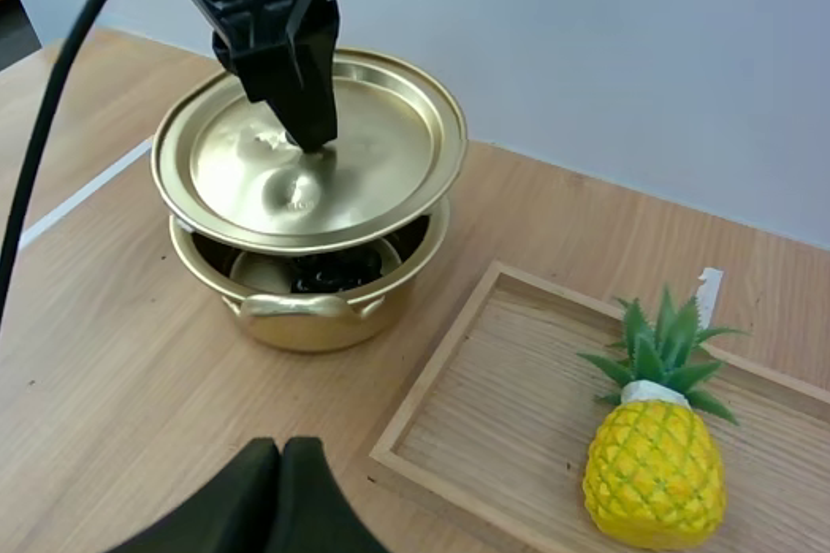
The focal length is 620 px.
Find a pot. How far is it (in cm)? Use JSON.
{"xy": [354, 316], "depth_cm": 32.1}
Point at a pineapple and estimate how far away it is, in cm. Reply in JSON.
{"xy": [653, 485], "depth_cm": 25.6}
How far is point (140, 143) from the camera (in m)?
0.53
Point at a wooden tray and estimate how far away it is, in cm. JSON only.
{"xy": [491, 433], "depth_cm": 33.5}
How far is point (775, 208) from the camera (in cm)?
43.0
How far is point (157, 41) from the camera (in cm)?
64.8
